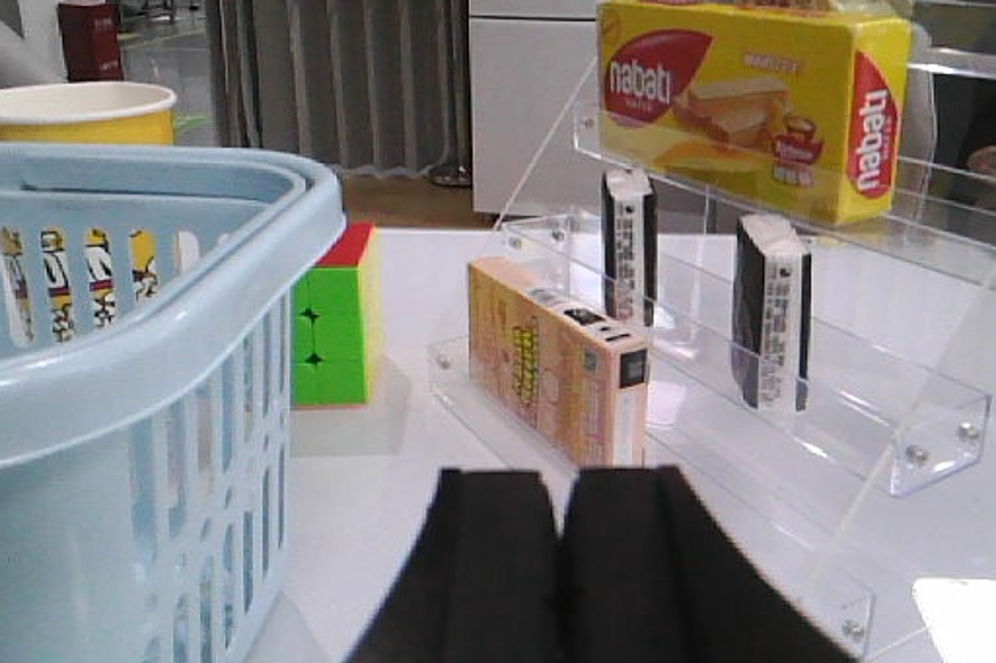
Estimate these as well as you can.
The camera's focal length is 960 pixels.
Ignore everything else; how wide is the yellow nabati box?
9.2 cm
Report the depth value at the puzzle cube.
56.6 cm
